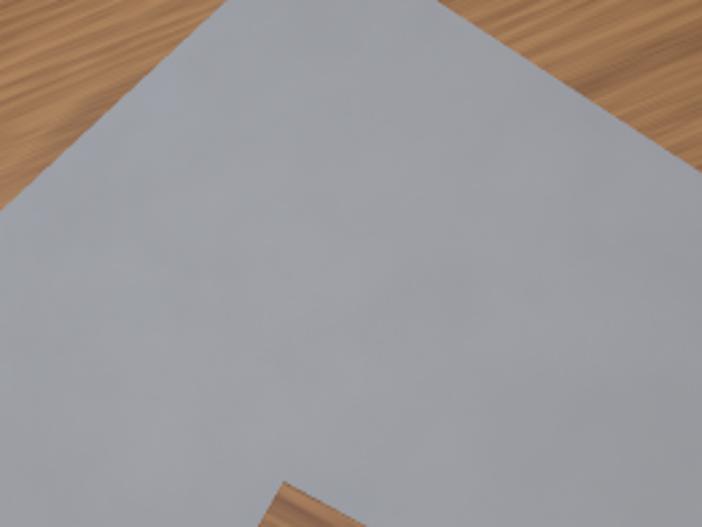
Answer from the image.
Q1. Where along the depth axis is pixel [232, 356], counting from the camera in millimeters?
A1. 392 mm

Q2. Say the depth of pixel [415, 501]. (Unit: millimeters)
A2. 354 mm

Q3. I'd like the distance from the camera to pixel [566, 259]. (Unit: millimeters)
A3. 387 mm

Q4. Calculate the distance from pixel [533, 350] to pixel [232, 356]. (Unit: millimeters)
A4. 125 mm

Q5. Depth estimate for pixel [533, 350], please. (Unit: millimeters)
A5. 372 mm

